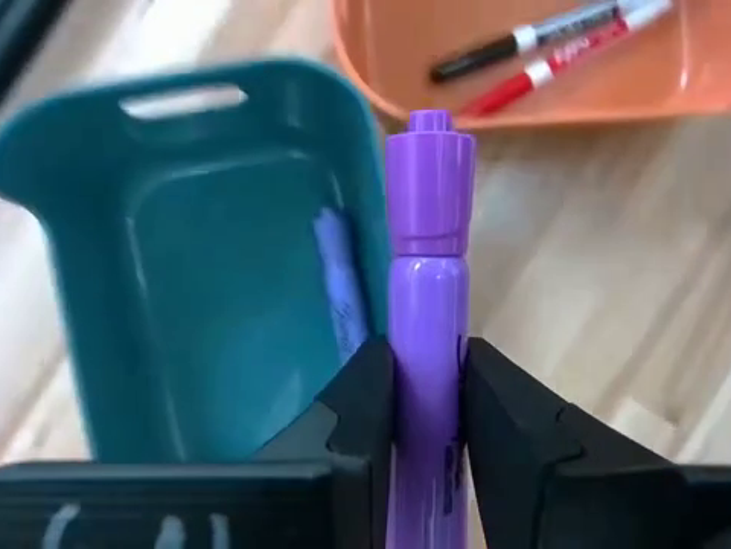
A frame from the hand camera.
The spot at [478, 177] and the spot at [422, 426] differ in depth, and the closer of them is the spot at [422, 426].
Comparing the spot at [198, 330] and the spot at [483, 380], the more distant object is the spot at [198, 330].
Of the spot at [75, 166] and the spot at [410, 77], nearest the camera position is the spot at [75, 166].
